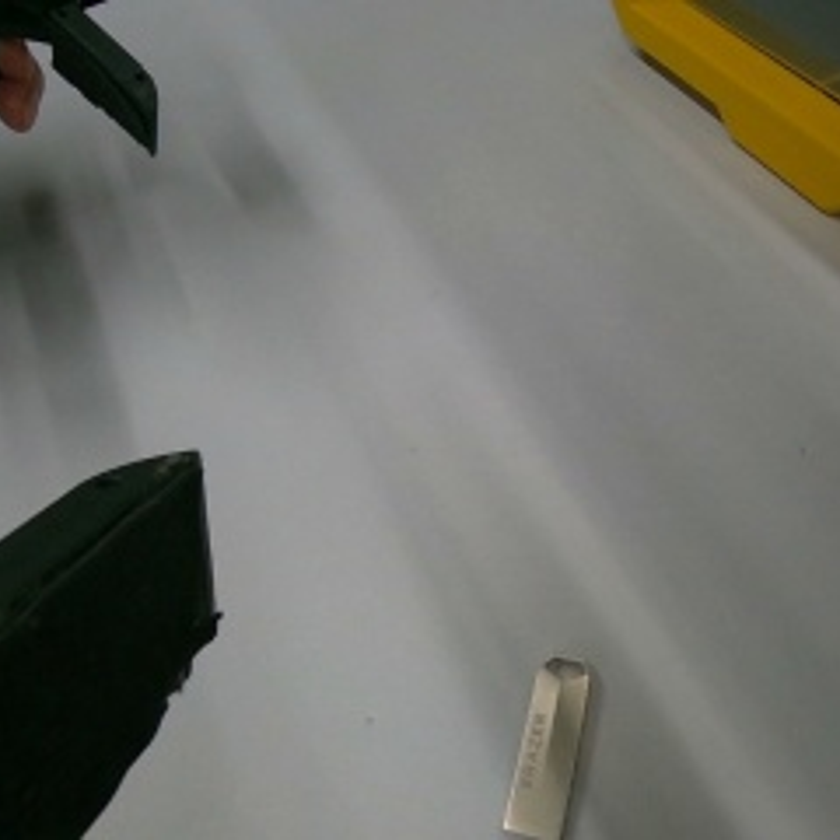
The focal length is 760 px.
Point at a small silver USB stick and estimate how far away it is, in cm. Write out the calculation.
Location: (547, 747)
Opposite edges: (522, 744), (580, 757)
Size in pixels = sqrt((580 - 522)^2 + (757 - 744)^2) = 59 px
Physical size ≈ 1.3 cm
Distance from the camera = focal length * physical size / size in pixels = 760 * 1.3 / 59 = 16.7 cm
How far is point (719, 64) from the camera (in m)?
0.253
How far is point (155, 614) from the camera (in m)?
0.073
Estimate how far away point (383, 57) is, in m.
0.335
